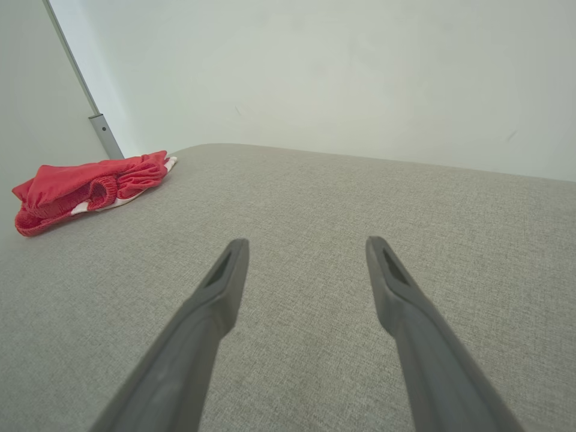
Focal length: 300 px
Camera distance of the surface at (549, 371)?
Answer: I'd say 0.124m.
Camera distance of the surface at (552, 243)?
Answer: I'd say 0.195m.
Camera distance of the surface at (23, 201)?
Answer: I'd say 0.365m.
